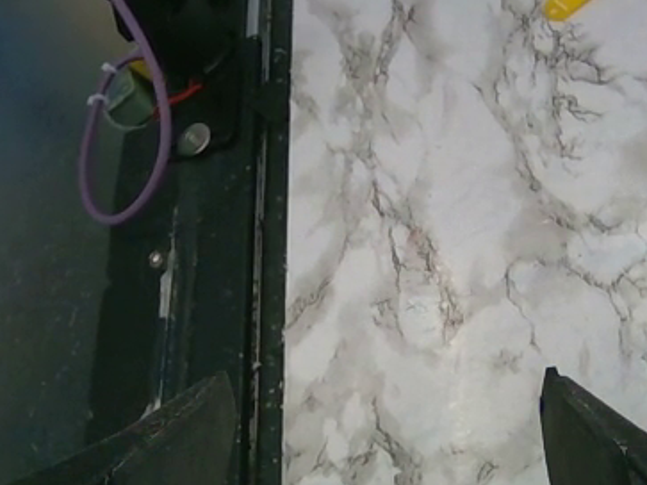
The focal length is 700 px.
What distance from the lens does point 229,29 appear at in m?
0.602

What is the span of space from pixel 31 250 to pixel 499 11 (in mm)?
416

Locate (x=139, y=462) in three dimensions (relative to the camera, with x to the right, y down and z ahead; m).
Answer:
(-0.026, 0.031, 0.101)

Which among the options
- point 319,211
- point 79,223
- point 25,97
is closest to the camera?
point 319,211

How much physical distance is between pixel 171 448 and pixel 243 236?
398 millimetres

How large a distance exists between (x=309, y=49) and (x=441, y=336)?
0.275m

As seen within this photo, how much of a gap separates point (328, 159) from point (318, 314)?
118 millimetres

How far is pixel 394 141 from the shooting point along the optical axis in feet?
1.581

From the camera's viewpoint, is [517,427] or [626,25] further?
[626,25]

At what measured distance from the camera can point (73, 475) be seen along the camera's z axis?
0.316ft

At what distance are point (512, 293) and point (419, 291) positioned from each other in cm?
5.8

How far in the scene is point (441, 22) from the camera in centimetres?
51.3

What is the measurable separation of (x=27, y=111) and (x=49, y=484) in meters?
0.675

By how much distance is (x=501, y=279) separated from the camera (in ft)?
1.302

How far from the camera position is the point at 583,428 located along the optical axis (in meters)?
0.107

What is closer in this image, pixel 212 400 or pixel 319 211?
pixel 212 400

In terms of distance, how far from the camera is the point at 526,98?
0.447 metres

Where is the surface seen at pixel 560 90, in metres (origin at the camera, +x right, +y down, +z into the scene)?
(0.150, -0.097, 0.437)

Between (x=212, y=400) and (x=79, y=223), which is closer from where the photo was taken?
(x=212, y=400)

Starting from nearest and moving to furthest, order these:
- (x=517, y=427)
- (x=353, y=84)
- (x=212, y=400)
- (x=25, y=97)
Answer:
1. (x=212, y=400)
2. (x=517, y=427)
3. (x=353, y=84)
4. (x=25, y=97)

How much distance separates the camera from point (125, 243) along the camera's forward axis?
55.8 cm

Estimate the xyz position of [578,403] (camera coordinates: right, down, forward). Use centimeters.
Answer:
(4.5, 2.9, 11.8)

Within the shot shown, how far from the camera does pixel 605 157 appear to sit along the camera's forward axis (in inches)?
15.79
